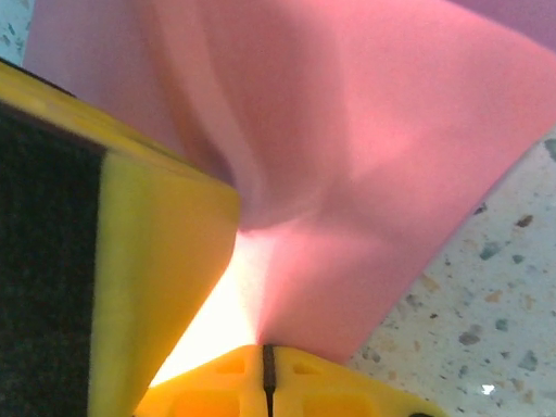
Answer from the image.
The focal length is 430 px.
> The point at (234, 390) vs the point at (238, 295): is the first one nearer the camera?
yes
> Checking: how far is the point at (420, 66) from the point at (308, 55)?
0.018 metres
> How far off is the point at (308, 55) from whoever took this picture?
0.071 metres
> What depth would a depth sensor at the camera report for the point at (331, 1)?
0.068 metres
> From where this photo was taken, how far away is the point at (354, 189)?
0.075 metres
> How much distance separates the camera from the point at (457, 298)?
0.074 metres
